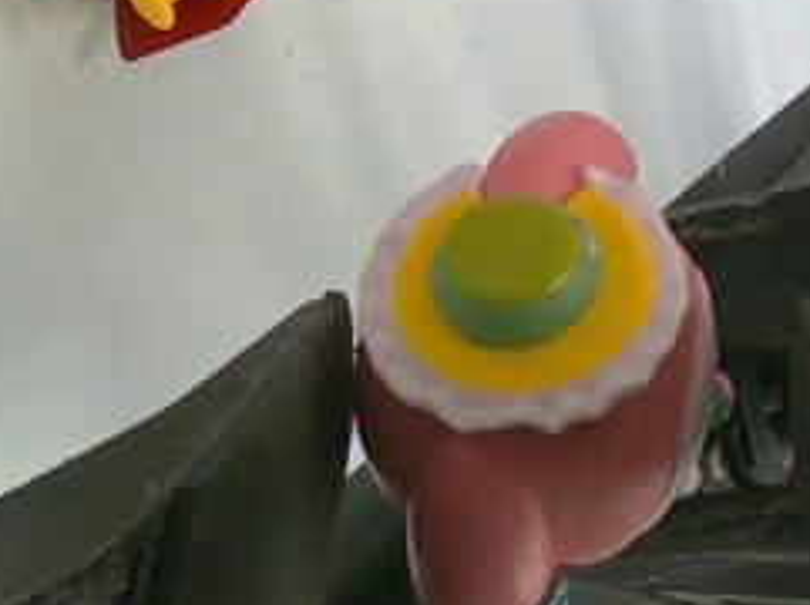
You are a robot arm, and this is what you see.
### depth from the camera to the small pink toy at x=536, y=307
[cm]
12.6

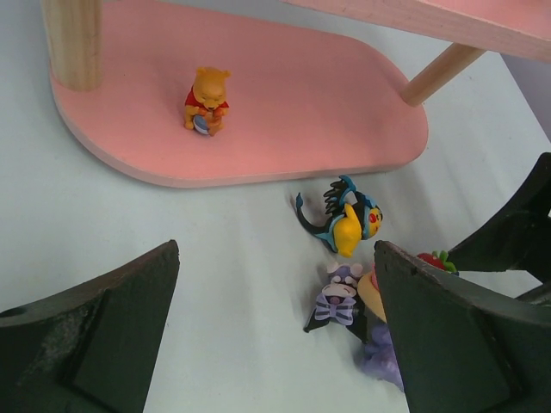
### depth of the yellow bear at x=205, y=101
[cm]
23.6

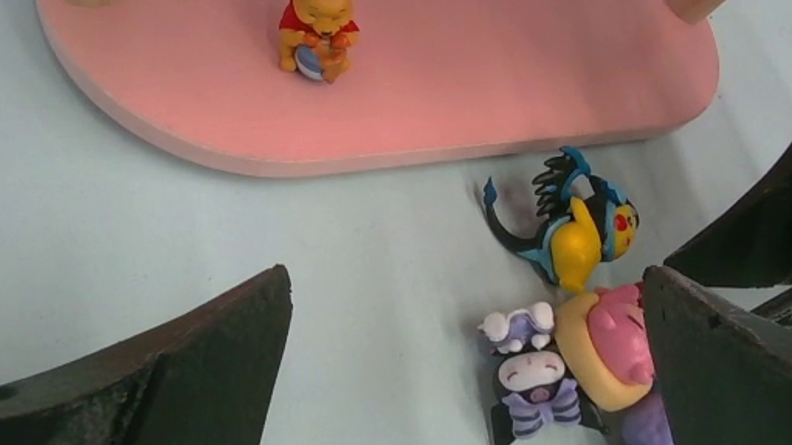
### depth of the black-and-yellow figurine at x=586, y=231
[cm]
29.2

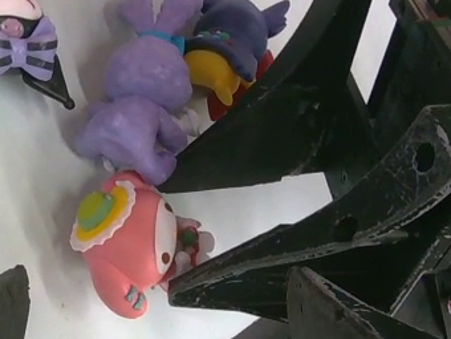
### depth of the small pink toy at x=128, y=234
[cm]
19.2

